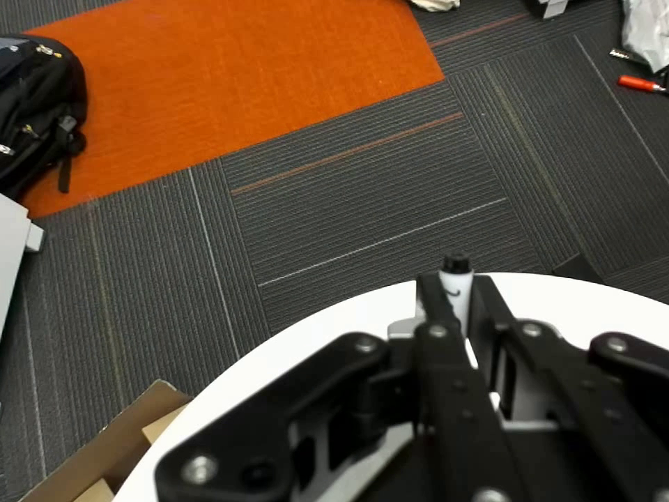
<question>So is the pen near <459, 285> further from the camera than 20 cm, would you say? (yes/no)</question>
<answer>no</answer>
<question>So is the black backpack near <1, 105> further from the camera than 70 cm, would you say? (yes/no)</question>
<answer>yes</answer>
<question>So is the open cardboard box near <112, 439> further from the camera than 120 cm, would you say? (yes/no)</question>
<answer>no</answer>
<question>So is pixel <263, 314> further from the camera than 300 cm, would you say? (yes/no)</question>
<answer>no</answer>
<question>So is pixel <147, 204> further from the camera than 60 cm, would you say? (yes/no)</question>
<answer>yes</answer>
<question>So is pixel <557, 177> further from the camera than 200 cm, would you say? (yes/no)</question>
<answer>no</answer>
